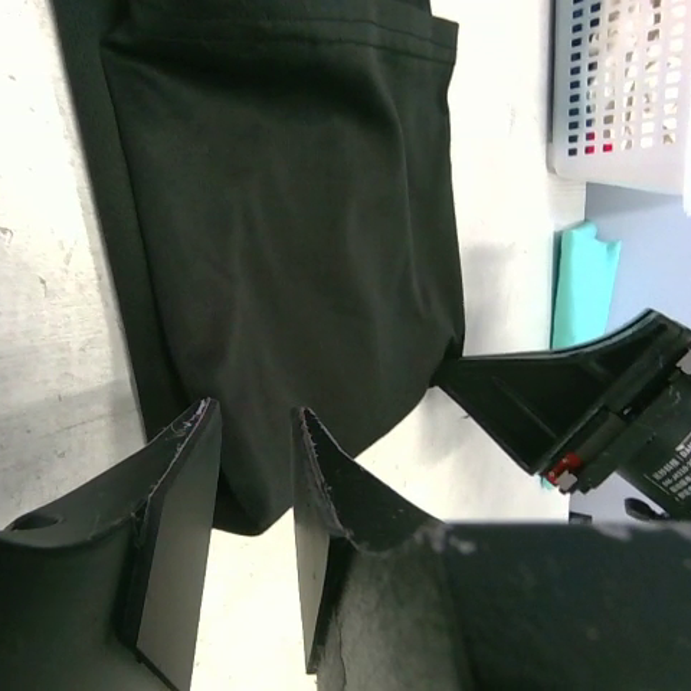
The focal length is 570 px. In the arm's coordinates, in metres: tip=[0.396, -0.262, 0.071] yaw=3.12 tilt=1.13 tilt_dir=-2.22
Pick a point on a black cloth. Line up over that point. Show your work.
Black cloth: at (285, 133)
Spot straight below the gripper: (134, 398)
Gap right in the image ~ 0.056 m
Gap up in the image ~ 0.093 m
Image right, in the arm's axes = (cos(yaw), sin(yaw)) = (cos(3.12), sin(3.12)) = (-1.000, 0.022)
Image up, in the arm's axes = (-sin(yaw), cos(yaw)) = (-0.022, -1.000)
Move = gap right * image right + gap up * image up = 0.056 * (-1.000, 0.022) + 0.093 * (-0.022, -1.000) = (-0.058, -0.092) m
Target = tip + move = (0.396, -0.262) + (-0.058, -0.092) = (0.338, -0.354) m
Distance to move = sqrt((-0.058)**2 + (-0.092)**2) = 0.109 m
Lined up already (within 0.02 m)? 0.109 >= 0.02, so no
